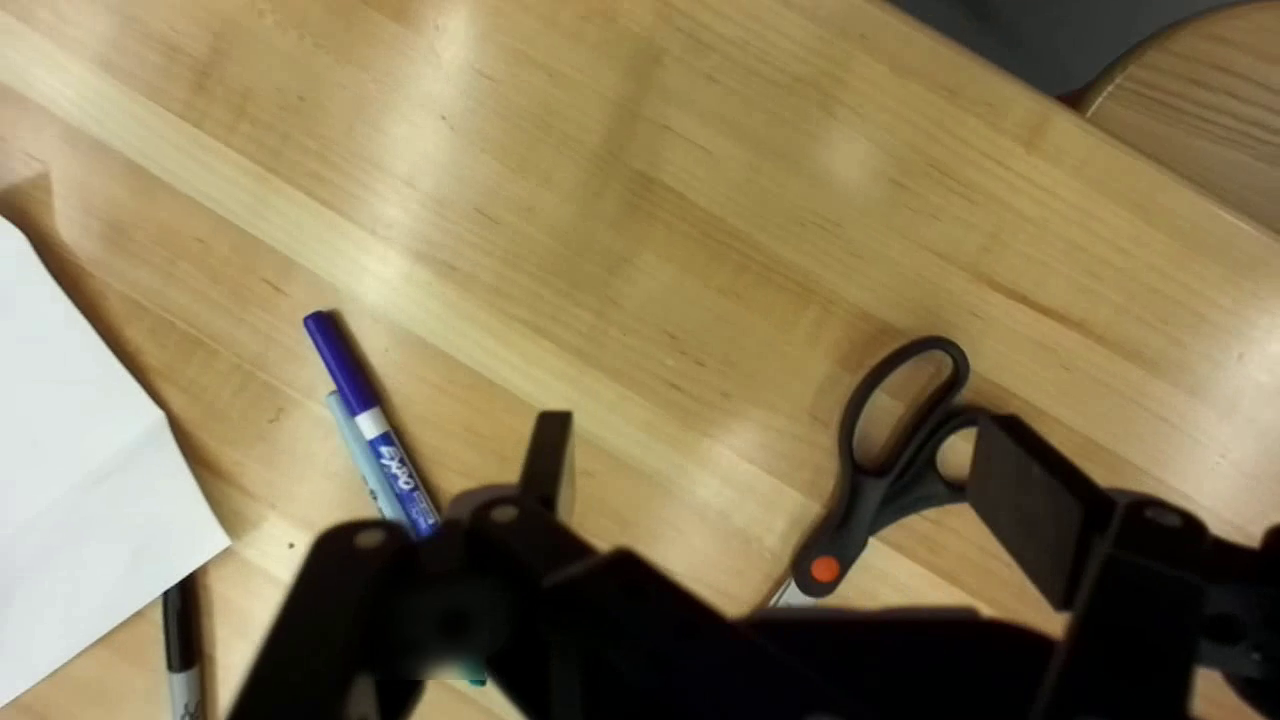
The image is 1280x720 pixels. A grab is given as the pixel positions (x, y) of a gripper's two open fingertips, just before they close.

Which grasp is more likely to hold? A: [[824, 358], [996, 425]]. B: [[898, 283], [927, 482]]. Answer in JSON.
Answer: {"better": "A", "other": "finger_hits_object"}

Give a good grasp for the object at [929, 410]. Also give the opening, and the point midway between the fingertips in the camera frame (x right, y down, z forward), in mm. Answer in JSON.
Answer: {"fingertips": [[806, 455], [974, 508]], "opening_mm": 69, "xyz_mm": [99, 48, 293]}

